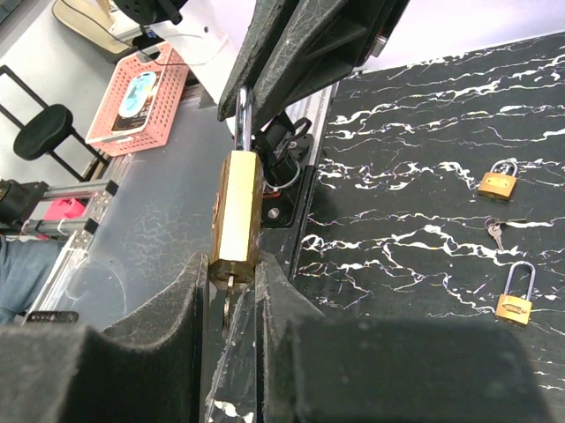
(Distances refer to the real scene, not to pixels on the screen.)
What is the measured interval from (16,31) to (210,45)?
2222 millimetres

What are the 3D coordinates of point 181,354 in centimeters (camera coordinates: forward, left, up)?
(6.6, 1.8, -2.5)

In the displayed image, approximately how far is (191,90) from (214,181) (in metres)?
0.373

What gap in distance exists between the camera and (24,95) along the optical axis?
6.324 feet

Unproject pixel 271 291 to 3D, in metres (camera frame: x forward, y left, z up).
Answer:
(0.100, 0.003, -0.021)

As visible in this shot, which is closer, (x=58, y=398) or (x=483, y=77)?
(x=58, y=398)

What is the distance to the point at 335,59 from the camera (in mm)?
197

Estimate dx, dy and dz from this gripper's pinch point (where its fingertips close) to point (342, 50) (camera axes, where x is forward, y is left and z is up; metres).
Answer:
(0.048, -0.049, 0.101)

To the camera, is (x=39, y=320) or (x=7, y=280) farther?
(x=7, y=280)

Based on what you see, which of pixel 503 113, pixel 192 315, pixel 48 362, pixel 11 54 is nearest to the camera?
pixel 48 362

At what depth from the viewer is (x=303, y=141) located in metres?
0.704

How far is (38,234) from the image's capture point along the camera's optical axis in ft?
3.033

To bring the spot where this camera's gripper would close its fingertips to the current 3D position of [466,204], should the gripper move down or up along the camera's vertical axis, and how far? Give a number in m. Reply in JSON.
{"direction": "up", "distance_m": 0.029}

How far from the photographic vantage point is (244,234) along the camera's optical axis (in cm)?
12.3

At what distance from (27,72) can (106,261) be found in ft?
6.224

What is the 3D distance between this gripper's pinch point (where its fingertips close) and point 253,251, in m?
0.023

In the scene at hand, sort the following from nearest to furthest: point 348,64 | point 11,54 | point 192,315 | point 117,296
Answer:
point 192,315, point 348,64, point 117,296, point 11,54

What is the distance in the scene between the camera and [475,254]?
0.482 m

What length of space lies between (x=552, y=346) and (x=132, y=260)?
0.659 m

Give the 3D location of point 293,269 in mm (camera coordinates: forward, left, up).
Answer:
(573, -15, -86)

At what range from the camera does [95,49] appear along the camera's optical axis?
243.7 cm

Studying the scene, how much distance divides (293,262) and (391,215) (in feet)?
0.516

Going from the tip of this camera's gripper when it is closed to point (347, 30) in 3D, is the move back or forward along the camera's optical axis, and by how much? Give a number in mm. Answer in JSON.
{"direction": "forward", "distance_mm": 32}

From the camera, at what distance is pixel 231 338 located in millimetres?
548

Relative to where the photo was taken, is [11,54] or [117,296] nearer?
[117,296]

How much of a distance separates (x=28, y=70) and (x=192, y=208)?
1.985 meters

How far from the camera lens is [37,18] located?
6.972ft
